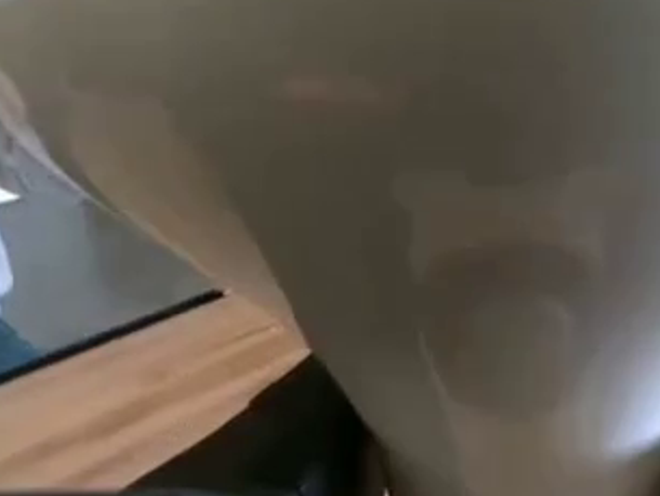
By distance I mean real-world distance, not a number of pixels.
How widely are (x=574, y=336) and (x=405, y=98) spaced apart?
27 millimetres

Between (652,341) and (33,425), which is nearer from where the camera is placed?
(652,341)

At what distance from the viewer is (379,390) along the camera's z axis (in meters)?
0.07

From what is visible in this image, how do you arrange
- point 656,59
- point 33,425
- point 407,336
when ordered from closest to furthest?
point 656,59, point 407,336, point 33,425

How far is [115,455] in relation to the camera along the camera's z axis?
20.54 inches

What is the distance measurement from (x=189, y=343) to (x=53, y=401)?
120 millimetres

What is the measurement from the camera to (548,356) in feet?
0.20

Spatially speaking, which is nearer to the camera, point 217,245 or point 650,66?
point 650,66

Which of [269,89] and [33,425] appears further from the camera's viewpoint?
[33,425]

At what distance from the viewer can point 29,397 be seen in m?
0.60

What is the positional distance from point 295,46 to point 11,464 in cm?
54.6

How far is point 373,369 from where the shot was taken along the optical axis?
6.8 centimetres

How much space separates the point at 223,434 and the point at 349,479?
1.5 cm

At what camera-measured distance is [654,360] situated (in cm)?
6.1

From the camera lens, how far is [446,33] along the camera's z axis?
0.04 metres

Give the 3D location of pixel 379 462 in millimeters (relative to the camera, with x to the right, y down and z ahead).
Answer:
(7, 27, 91)

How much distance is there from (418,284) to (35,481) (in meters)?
0.51

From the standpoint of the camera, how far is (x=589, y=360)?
0.06 m

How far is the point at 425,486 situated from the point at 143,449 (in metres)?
0.48

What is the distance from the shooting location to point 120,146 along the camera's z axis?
5.8 cm

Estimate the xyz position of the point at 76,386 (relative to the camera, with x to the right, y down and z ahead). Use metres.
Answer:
(-0.201, 0.112, 0.610)

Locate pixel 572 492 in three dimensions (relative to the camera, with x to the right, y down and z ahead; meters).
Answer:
(0.025, 0.025, 0.070)

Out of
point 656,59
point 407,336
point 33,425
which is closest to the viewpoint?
point 656,59
